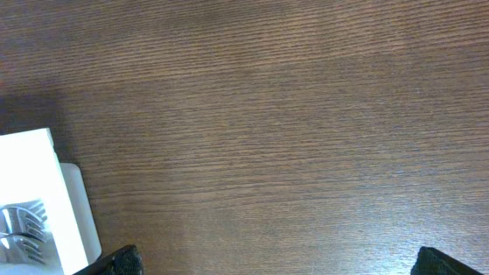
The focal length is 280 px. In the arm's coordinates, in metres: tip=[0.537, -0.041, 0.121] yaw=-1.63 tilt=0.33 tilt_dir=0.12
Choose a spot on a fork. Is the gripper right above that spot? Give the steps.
Fork: at (20, 222)
Going straight down, the gripper lands at: (288, 184)
Offset right in the picture ≈ -0.219 m
Offset up in the picture ≈ -0.033 m
Picture right, in the arm's axes = (cos(yaw), sin(yaw)) = (cos(-1.63), sin(-1.63)) = (-0.059, -0.998)
Picture up, in the arm's axes = (-sin(yaw), cos(yaw)) = (0.998, -0.059)
Move = offset right * picture right + offset up * picture up = -0.219 * (-0.059, -0.998) + (-0.033) * (0.998, -0.059) = (-0.020, 0.221) m
Target = tip + move = (0.537, -0.041) + (-0.020, 0.221) = (0.517, 0.180) m
Distance to move = sqrt((-0.020)^2 + 0.221^2) = 0.222 m
Lined up (within 0.02 m)? 0.222 >= 0.02, so no
